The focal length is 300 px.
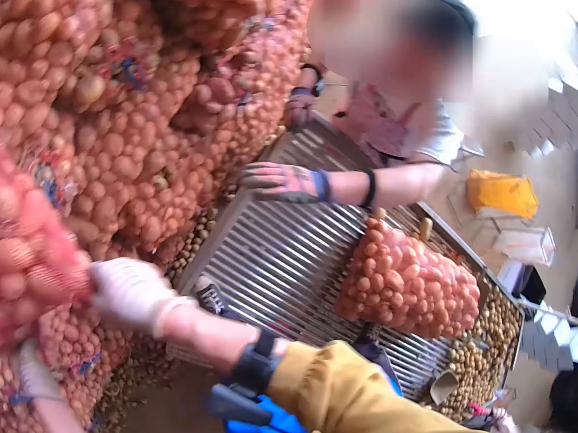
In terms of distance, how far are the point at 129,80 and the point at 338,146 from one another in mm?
810

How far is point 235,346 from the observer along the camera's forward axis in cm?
26.0

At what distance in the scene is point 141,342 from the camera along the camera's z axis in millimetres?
1708

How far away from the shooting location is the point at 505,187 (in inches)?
65.86

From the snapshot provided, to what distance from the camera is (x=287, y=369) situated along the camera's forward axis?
0.823ft

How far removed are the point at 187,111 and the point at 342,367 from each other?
34.26 inches

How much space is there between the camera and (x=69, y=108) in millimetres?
526

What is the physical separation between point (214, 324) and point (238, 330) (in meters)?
0.03

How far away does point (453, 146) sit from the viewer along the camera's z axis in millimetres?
666

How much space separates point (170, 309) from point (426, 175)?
0.57m

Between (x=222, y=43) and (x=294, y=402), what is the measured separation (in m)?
0.84

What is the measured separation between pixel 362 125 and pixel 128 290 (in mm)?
857

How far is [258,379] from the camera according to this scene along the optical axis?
0.25m

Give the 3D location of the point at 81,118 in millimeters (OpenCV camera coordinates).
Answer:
(-512, -240, 577)

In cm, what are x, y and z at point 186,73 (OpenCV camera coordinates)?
(-28.9, -40.7, 74.4)

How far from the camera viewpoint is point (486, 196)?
194.3 cm

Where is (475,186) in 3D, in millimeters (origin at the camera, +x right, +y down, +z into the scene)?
(1476, -223, 2009)

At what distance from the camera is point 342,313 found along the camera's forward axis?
110.3 cm
